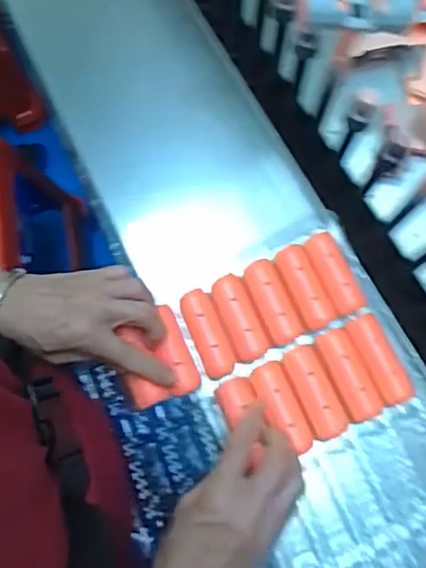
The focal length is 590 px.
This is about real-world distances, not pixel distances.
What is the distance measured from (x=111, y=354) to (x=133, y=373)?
27mm

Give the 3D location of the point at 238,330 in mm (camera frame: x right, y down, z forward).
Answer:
(23, 35, 536)

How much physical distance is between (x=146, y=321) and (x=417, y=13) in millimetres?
459

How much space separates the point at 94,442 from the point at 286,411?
15.7cm

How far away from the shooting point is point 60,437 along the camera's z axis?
0.424 metres

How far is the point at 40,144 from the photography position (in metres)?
1.471

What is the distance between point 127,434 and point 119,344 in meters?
0.092

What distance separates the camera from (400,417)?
54.4 cm

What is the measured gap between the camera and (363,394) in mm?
520

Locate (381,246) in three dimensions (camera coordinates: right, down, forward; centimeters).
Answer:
(17.0, -4.2, 59.9)

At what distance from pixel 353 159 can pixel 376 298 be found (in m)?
0.128

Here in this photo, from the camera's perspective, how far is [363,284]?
55.5cm

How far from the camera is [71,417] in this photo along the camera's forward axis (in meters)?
0.439

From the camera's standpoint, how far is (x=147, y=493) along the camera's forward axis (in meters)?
0.524

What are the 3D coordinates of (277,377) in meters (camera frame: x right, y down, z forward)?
(0.055, 0.072, 0.528)

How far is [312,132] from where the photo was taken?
581mm

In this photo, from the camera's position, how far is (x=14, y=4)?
741 millimetres
